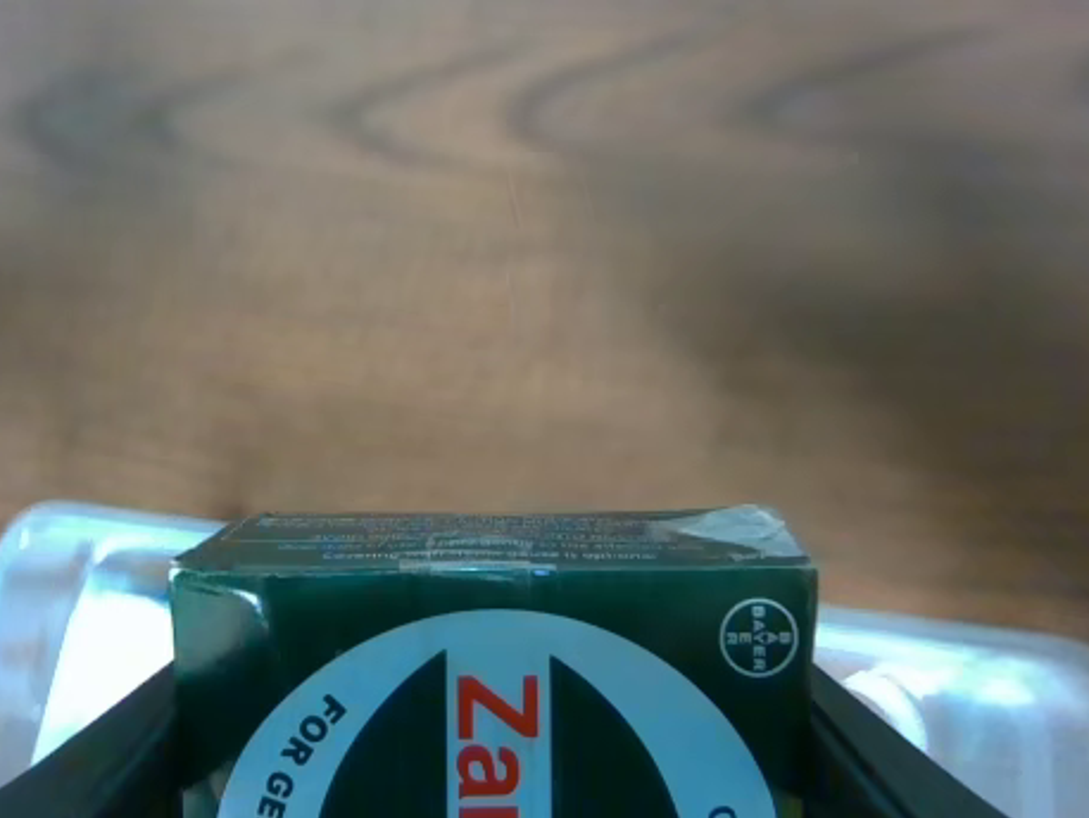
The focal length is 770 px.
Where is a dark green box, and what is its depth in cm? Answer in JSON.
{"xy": [483, 686], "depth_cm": 7.1}
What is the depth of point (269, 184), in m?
0.382
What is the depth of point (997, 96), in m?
0.317
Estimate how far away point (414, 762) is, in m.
0.066
